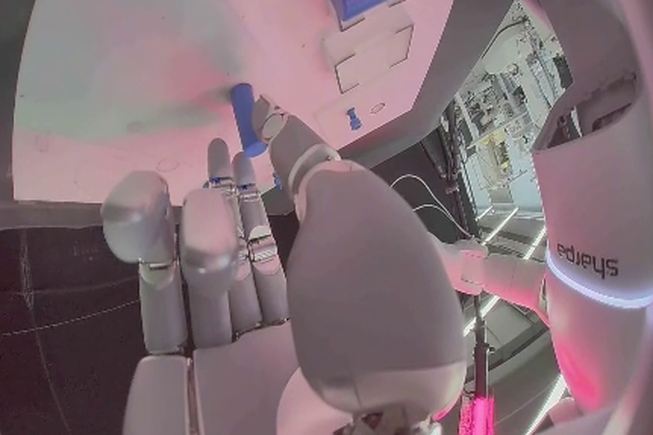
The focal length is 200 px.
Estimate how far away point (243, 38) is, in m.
0.109
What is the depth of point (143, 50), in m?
0.083
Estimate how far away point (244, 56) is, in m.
0.122
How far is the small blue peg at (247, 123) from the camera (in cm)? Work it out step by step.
Real size ≈ 5.0 cm
Edge pixels: (238, 84), (256, 156)
Size in pixels = sqrt((256 - 238)^2 + (156 - 84)^2) = 74 px
Distance from the camera = focal length * real size / size in pixels = 200 * 5.0 / 74 = 13.5 cm
